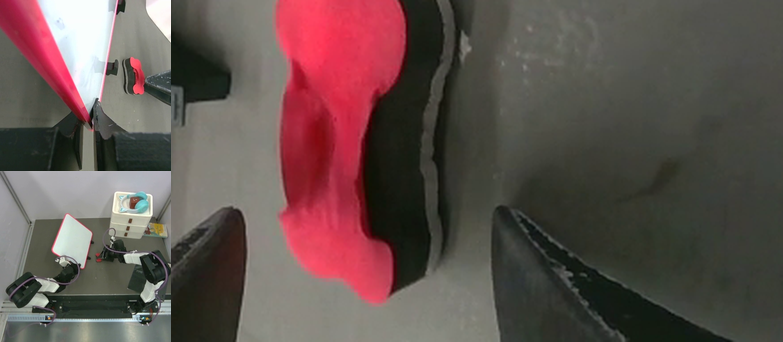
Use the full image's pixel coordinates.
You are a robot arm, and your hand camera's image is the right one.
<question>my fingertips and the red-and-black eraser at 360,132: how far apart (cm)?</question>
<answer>2</answer>
